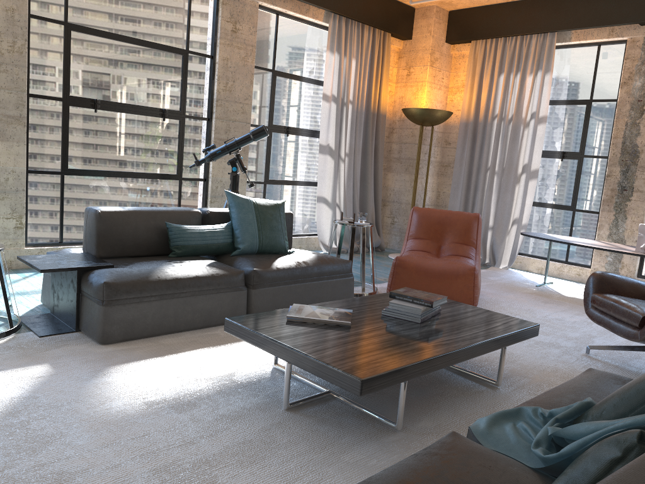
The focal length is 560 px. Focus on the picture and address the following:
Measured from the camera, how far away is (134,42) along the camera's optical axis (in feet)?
16.8

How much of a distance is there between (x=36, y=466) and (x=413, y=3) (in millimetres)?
6012

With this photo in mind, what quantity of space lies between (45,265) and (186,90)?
2.89 meters

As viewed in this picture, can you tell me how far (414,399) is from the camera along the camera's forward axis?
106 inches

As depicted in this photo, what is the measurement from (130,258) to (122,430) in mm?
1723

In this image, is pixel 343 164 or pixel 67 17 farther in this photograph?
pixel 343 164

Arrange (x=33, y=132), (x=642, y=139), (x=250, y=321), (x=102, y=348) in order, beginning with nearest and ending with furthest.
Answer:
(x=250, y=321), (x=102, y=348), (x=33, y=132), (x=642, y=139)

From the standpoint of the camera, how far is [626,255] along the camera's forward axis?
19.9 ft

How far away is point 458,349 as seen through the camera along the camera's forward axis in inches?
100

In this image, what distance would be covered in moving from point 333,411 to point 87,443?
1013 millimetres

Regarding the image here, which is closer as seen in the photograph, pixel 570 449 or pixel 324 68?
pixel 570 449

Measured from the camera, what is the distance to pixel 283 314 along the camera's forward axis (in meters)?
2.86

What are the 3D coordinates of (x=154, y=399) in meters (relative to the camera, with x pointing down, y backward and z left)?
(0.70, -2.48, 0.75)

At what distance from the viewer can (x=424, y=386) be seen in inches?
113

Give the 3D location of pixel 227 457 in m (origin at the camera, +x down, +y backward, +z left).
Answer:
(0.79, -2.05, 0.35)

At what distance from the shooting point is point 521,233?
6.04m

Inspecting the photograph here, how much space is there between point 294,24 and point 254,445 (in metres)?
5.31

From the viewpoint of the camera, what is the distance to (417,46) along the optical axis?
7323 mm

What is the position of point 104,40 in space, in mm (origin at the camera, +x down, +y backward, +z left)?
(-1781, -4928, 1925)

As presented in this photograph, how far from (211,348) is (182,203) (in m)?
2.87

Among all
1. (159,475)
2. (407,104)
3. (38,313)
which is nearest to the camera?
(159,475)

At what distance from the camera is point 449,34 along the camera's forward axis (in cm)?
733

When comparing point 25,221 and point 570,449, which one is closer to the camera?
point 570,449
